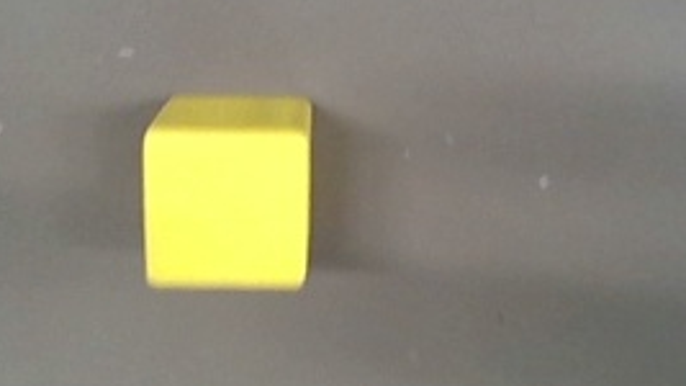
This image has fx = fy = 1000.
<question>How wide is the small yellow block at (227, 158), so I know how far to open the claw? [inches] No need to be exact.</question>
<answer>Roughly 2in.</answer>
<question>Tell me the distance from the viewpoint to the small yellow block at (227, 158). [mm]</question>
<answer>301mm from the camera.</answer>
